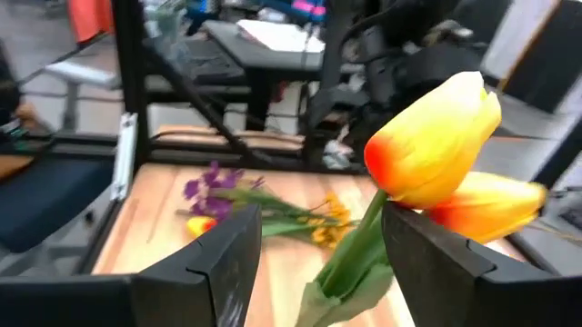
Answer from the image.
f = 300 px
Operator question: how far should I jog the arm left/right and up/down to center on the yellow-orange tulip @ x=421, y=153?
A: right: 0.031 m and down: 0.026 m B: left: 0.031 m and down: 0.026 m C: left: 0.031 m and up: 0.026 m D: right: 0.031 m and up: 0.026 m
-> D
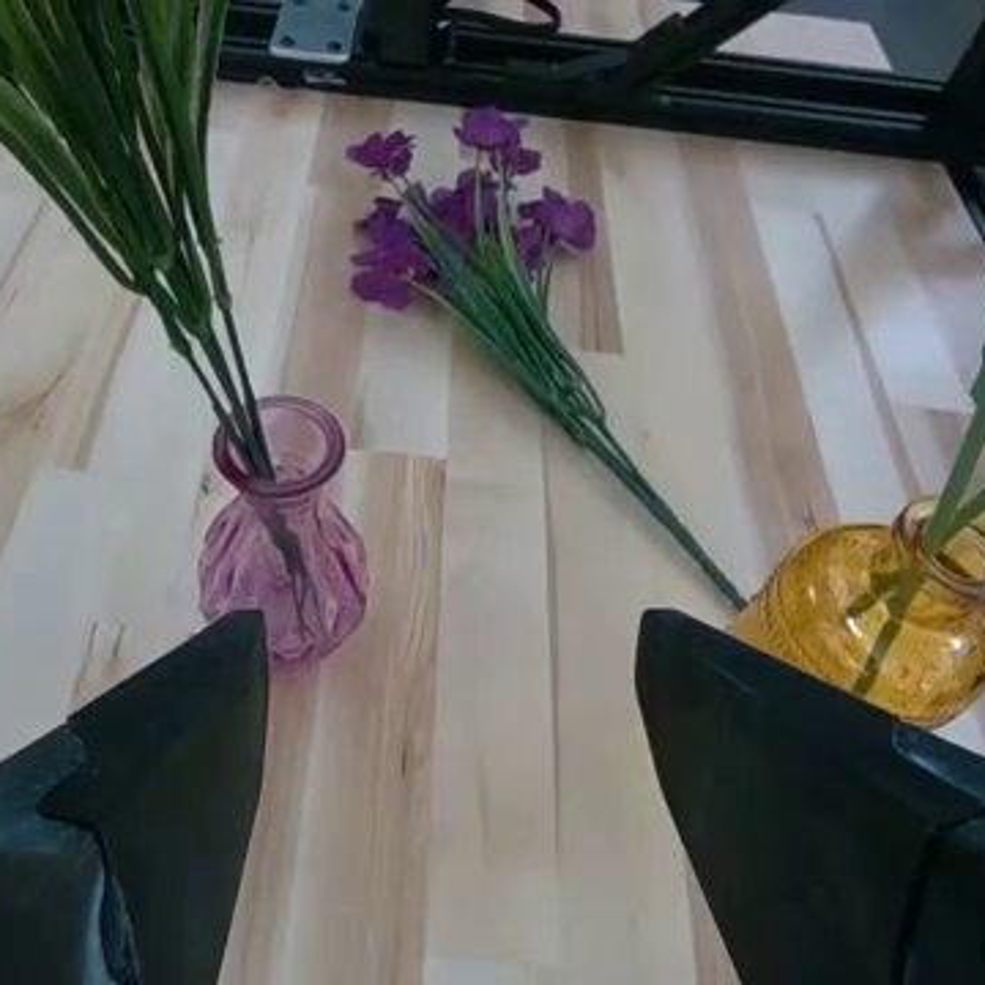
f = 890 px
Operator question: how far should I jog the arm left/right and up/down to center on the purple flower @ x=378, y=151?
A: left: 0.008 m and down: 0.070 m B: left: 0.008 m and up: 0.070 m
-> B
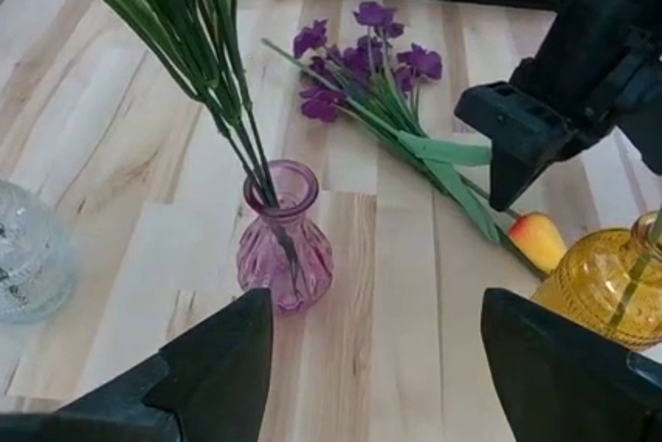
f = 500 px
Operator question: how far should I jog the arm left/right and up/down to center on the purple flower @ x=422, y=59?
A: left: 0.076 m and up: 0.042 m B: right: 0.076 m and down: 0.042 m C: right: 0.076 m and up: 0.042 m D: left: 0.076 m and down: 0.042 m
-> C
